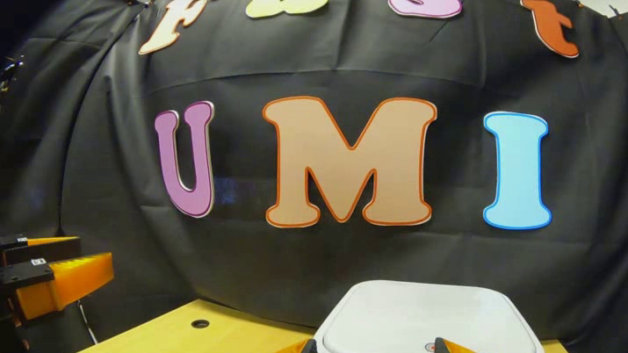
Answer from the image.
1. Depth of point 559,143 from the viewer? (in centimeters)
45.1
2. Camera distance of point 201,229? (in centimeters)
66.0
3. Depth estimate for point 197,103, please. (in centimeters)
64.6
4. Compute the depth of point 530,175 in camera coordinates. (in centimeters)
46.8
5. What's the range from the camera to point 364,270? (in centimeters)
56.8
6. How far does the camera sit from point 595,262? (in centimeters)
36.3
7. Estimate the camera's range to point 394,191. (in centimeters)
55.0
